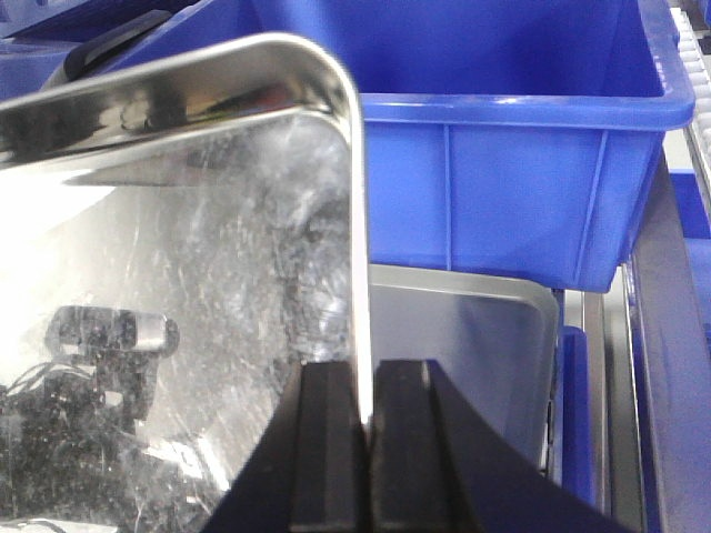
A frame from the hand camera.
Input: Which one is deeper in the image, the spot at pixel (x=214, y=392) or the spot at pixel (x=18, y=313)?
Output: My answer is the spot at pixel (x=18, y=313).
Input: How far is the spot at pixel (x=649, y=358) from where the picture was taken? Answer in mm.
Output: Depth: 340 mm.
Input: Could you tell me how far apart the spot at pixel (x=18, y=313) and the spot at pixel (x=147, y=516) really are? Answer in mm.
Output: Somewhere around 93 mm.
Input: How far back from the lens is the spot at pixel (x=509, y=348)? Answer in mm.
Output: It's about 401 mm away.
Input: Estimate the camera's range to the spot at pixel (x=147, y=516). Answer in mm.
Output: It's roughly 156 mm from the lens.
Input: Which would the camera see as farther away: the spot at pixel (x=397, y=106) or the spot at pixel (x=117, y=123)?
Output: The spot at pixel (x=397, y=106) is further away.
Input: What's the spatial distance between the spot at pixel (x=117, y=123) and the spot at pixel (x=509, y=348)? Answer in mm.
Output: 312 mm
